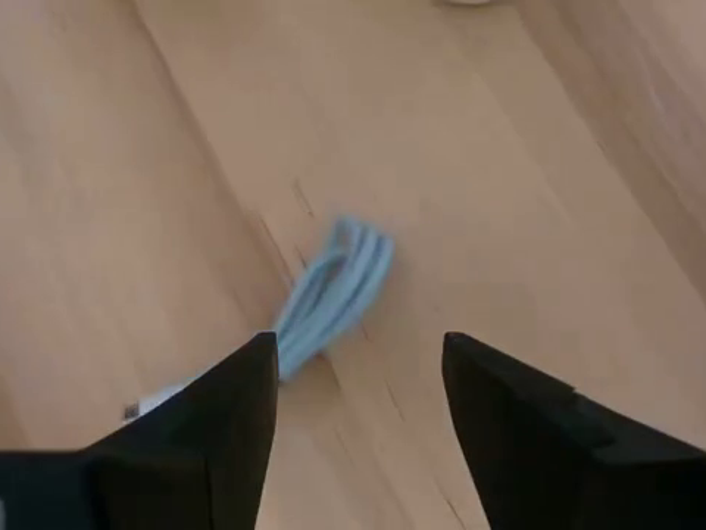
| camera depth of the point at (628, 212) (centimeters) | 16 |
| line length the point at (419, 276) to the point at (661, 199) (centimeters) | 8 |
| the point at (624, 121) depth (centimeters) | 16 |
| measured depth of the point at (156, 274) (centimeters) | 17 |
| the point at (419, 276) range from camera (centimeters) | 16 |
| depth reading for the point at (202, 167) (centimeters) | 17 |
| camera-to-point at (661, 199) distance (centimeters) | 15 |
